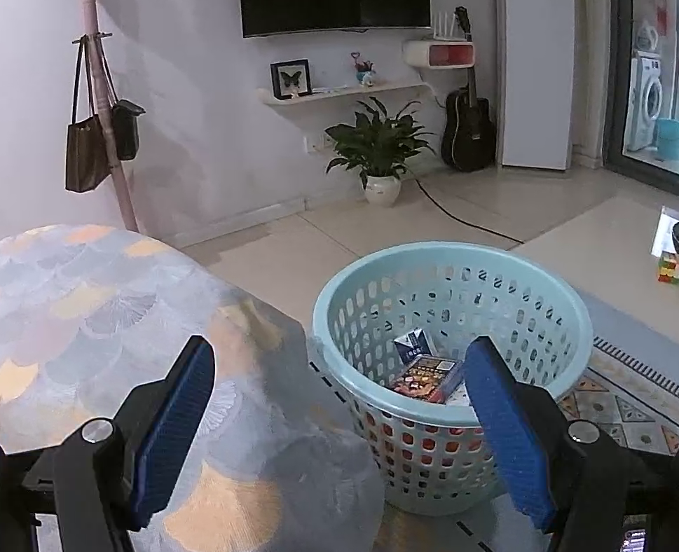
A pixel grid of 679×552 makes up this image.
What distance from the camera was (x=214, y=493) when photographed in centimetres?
17.5

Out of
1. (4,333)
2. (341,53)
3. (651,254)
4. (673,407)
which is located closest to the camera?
(4,333)

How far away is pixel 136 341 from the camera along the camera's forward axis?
25.8cm

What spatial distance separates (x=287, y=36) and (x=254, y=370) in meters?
1.924

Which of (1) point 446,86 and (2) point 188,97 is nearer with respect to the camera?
(2) point 188,97

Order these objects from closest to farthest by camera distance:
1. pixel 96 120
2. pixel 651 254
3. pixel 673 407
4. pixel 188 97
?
pixel 673 407 < pixel 651 254 < pixel 96 120 < pixel 188 97

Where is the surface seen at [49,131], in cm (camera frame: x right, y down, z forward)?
(-118.5, -55.8, 139.3)

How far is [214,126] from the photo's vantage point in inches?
70.99

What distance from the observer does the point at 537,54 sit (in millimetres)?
2139

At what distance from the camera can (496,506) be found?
0.465 m

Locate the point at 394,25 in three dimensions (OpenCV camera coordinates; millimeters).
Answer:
(283, -1288, 1953)

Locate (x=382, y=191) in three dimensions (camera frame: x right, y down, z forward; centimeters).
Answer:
(21.4, -42.1, 212.9)

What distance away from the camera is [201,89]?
1.690 m

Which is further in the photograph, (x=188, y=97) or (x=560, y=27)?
(x=560, y=27)

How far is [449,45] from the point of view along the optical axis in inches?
82.67

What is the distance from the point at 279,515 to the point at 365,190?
207.8 cm

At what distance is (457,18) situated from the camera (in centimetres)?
219.1

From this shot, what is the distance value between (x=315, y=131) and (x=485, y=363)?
83.28 inches

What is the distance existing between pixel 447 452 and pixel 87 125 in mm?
1486

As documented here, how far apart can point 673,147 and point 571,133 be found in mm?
1418

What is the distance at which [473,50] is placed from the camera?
2.186m

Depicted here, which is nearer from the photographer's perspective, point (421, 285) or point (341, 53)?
point (421, 285)

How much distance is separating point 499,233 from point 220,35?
5.089 feet
